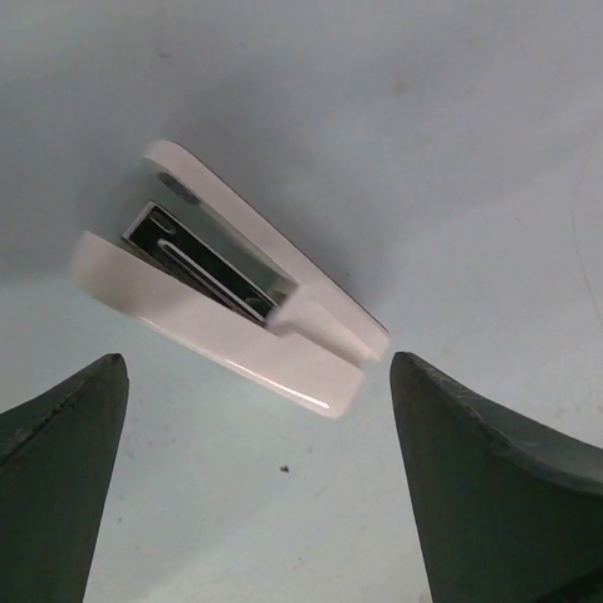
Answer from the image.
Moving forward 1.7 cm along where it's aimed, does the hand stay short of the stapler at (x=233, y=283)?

yep

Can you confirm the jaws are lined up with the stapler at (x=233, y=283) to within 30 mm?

yep

